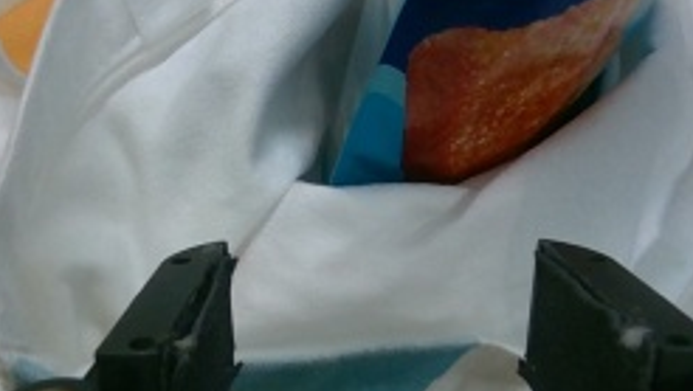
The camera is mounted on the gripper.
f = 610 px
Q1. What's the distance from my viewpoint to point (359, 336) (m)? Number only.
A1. 0.16

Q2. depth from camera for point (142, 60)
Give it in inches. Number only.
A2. 7

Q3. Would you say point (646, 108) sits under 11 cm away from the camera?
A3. No.

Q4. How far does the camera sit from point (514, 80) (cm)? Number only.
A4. 15

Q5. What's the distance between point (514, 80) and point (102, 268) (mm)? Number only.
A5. 111

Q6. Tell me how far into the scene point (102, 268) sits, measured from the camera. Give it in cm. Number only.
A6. 15

